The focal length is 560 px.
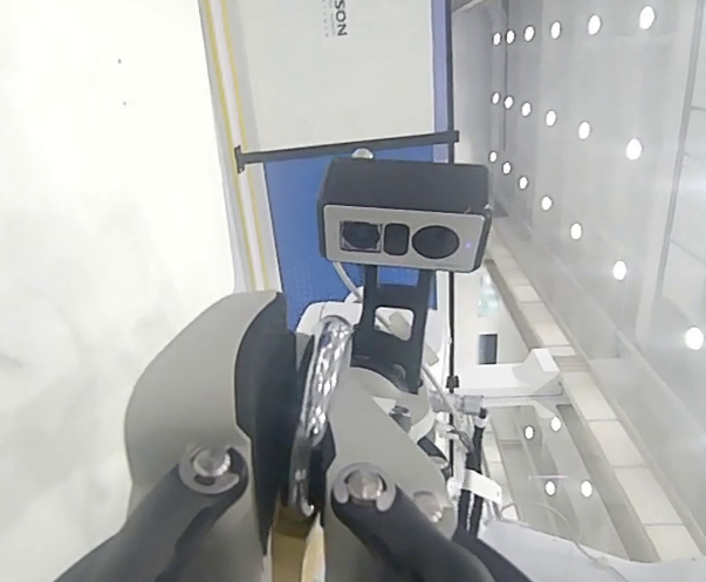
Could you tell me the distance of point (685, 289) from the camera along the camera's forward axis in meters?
5.362

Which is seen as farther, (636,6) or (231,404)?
(636,6)

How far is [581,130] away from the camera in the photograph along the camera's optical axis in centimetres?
674.7

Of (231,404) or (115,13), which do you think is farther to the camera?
(115,13)

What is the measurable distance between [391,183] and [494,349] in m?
7.052

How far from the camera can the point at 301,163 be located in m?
3.258

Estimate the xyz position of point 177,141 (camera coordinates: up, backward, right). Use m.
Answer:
(0.137, -0.515, -0.160)

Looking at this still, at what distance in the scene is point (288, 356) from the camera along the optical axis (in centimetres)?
11.8

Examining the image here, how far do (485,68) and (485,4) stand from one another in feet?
2.277

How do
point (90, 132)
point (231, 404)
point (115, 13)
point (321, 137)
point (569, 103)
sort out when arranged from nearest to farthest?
point (231, 404)
point (90, 132)
point (115, 13)
point (321, 137)
point (569, 103)

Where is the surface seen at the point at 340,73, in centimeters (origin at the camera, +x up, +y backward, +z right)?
(111.7, -300.3, -7.0)

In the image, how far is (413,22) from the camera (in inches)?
113.99

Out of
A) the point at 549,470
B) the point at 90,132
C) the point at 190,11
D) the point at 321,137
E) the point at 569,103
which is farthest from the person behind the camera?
the point at 569,103

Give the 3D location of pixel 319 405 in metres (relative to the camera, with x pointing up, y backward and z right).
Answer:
(-0.022, -0.107, -0.006)

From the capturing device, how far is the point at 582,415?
6.234 meters

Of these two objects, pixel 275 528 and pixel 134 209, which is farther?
pixel 134 209

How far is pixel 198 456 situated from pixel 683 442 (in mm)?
6349

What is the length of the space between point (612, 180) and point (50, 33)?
263.31 inches

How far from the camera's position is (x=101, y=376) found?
0.345 meters

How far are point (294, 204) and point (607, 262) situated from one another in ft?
14.331

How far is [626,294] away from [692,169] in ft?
4.801

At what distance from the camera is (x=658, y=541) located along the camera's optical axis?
509.3 centimetres

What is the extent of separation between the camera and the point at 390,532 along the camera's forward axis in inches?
3.12
